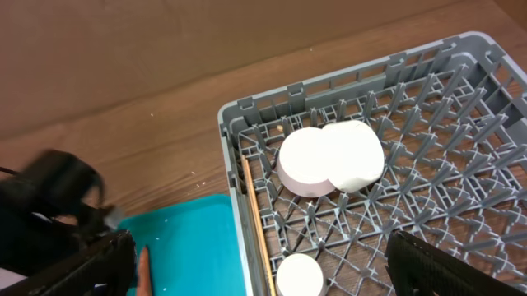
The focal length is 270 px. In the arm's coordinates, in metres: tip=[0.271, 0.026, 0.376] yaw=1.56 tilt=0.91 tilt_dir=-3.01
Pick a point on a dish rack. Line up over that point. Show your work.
Dish rack: at (447, 210)
Spot straight below the gripper: (301, 269)
Error right in the picture ≈ 0.225 m
Error up in the picture ≈ 0.085 m
Picture right, in the arm's axes = (cos(yaw), sin(yaw)) = (cos(1.56), sin(1.56)) = (0.011, 1.000)
Picture up, in the arm's axes = (-sin(yaw), cos(yaw)) = (-1.000, 0.011)
Move = error right * picture right + error up * picture up = 0.225 * (0.011, 1.000) + 0.085 * (-1.000, 0.011) = (-0.083, 0.226) m
Goal = tip + move = (0.271, 0.026) + (-0.083, 0.226) = (0.188, 0.252) m
Length of the move = sqrt((-0.083)^2 + 0.226^2) = 0.241 m
Lined up before the move (within 0.02 m)? 0.241 >= 0.02, so no
